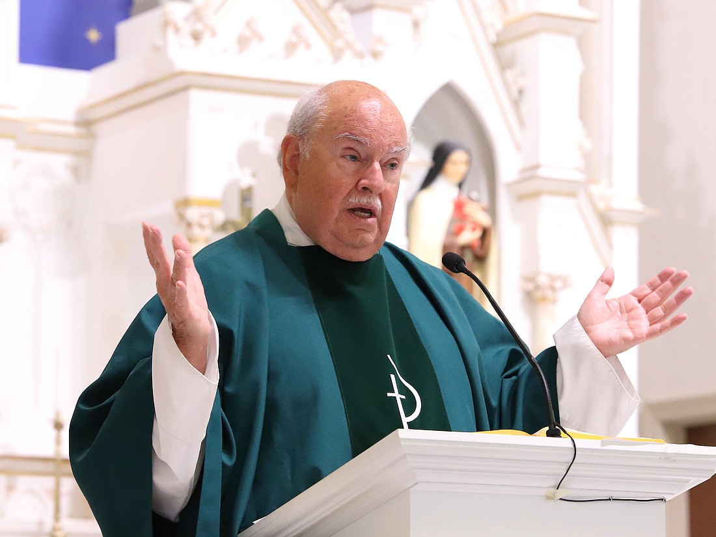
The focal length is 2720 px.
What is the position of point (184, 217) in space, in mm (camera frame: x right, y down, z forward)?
(-984, -292, 15414)

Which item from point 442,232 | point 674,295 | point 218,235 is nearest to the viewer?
point 674,295

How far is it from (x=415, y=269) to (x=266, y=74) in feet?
25.8

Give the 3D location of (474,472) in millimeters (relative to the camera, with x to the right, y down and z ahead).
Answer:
(217, 380, 5066)

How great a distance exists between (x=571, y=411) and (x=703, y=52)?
16904 mm

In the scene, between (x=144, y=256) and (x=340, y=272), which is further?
(x=144, y=256)

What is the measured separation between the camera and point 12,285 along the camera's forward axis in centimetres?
1648

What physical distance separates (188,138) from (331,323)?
8266 mm

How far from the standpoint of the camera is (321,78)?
16.2m

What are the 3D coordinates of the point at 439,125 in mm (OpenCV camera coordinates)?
(586, -1035, 19641)

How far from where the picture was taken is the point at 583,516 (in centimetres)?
528

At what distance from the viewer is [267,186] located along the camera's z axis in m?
16.4

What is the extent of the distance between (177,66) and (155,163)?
845 millimetres

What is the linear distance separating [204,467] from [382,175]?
1.33 m

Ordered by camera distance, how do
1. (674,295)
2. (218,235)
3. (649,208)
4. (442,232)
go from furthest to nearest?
(649,208)
(442,232)
(218,235)
(674,295)

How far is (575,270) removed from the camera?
20016 millimetres

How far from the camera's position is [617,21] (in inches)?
866

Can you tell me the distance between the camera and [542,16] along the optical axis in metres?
19.5

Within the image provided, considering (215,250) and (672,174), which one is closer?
(215,250)

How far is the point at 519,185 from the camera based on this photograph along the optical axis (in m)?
19.5

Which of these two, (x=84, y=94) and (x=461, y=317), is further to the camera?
(x=84, y=94)

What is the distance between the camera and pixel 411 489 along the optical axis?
4973mm

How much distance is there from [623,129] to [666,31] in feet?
9.96
